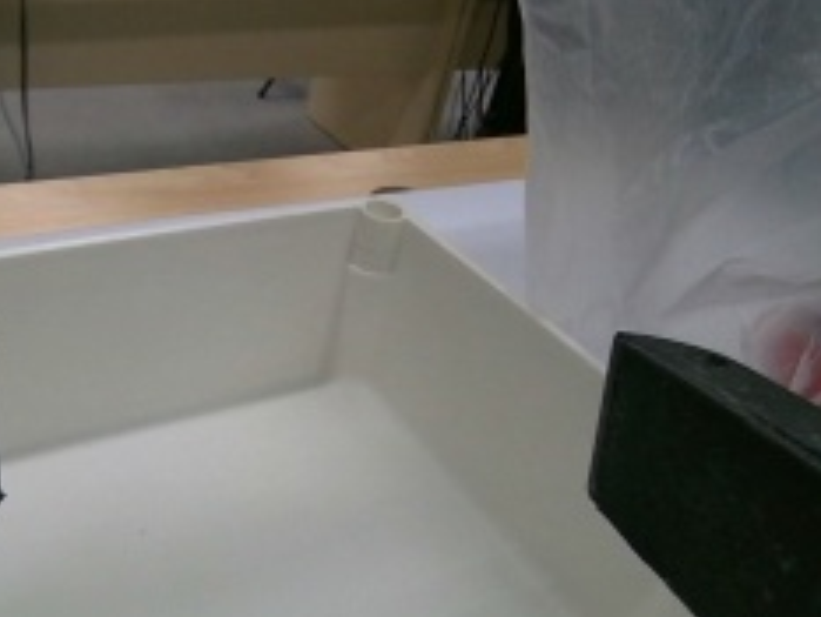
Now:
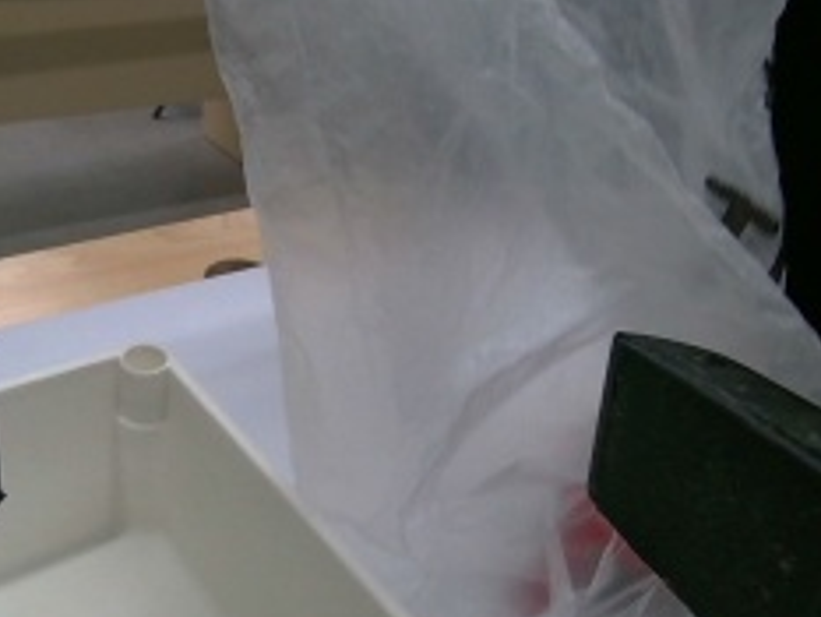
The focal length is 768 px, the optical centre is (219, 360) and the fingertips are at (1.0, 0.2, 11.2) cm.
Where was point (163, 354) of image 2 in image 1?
[397, 208]
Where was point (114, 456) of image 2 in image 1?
[338, 303]
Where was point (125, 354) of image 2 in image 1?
[365, 204]
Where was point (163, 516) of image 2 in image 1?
[378, 367]
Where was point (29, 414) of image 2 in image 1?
[251, 255]
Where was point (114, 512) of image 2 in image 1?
[324, 361]
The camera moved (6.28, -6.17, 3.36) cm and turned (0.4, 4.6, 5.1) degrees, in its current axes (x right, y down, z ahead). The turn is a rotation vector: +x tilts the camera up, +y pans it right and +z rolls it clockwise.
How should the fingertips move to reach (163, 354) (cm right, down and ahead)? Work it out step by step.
Match in image 1: (397, 208)
Lens distortion: small
With the camera's turn undone = (397, 208) rotated by (-0.4, -4.6, -5.1) degrees = (319, 203)
Shift in x = 319 − 163 = 156 px
Pixels from centre = 319 − 219 = 100 px
Depth = (focal length × move right − pixels from centre × move ahead) / shift = (768 × 6.28 − 100 × 3.36) / 156 = (4823.04 − 336) / 156 = 4487.04 / 156 = 28.8 cm
Right of the camera = (x − centre x) × depth / focal length = (163 − 219) × 28.8 / 768 = -2.1 cm
Down from the camera = (y − centre y) × depth / focal length = (354 − 360) × 28.8 / 768 = -0.2 cm
Offset = (right, down, depth) − fingertips = (-2.1, -0.2, 28.8) − (1.0, 0.2, 11.2) = (-3.1, -0.4, 17.6) cm
Between the fingers? no
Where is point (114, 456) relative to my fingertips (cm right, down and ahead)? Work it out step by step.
Match in image 1: (338, 303)
Lens distortion: small
With the camera's turn undone = (338, 303) rotated by (-0.4, -4.6, -5.1) degrees = (270, 301)
Shift in x = 270 − 114 = 156 px
Pixels from centre = 270 − 219 = 51 px
Depth = (focal length × move right − pixels from centre × move ahead) / shift = (768 × 6.28 − 51 × 3.36) / 156 = (4823.04 − 171.36) / 156 = 4651.68 / 156 = 29.8 cm
Right of the camera = (x − centre x) × depth / focal length = (114 − 219) × 29.8 / 768 = -4.1 cm
Down from the camera = (y − centre y) × depth / focal length = (456 − 360) × 29.8 / 768 = 3.7 cm
Offset = (right, down, depth) − fingertips = (-4.1, 3.7, 29.8) − (1.0, 0.2, 11.2) = (-5.1, 3.5, 18.6) cm
Between the fingers? no
